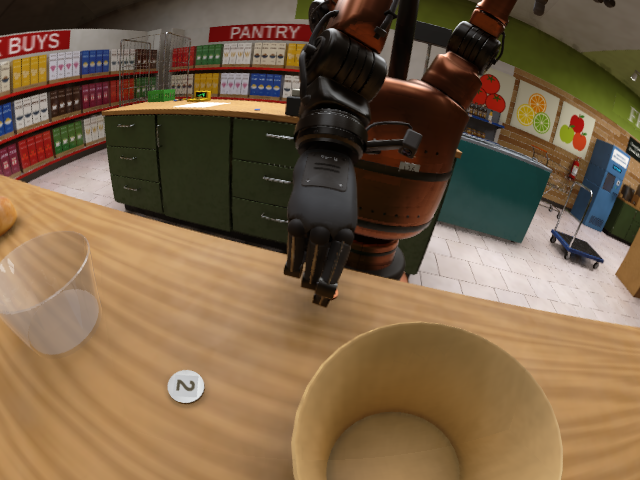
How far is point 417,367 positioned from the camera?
0.15m

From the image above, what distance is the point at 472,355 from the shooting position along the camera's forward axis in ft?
0.44

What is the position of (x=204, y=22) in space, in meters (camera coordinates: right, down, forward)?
(-2.330, -4.387, 4.114)

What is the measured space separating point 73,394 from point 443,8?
5571mm

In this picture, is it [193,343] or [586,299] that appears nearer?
[193,343]

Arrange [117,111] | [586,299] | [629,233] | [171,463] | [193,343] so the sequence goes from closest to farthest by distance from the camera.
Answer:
[171,463]
[193,343]
[117,111]
[586,299]
[629,233]

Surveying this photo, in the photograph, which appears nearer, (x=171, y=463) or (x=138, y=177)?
(x=171, y=463)

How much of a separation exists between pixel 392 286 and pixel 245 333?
152 mm

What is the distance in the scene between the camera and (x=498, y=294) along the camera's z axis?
1711 millimetres

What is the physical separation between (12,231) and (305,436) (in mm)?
492

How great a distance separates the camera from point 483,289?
1746mm

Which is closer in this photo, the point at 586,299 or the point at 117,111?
the point at 117,111

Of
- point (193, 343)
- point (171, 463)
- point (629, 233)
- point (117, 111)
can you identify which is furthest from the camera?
point (629, 233)

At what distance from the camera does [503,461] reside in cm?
9.4

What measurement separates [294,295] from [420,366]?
0.435 feet

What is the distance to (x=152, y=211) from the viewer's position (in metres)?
1.96

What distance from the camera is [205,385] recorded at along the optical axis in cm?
15.8

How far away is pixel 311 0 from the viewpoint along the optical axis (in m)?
3.66

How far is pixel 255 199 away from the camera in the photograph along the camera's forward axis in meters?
1.61

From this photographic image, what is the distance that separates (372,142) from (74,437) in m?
0.34

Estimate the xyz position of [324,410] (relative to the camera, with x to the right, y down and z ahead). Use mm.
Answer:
(2, 80, 115)

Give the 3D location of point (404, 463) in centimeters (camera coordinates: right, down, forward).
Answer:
(5.0, 13.3, 12.5)

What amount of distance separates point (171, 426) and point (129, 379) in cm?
4.8
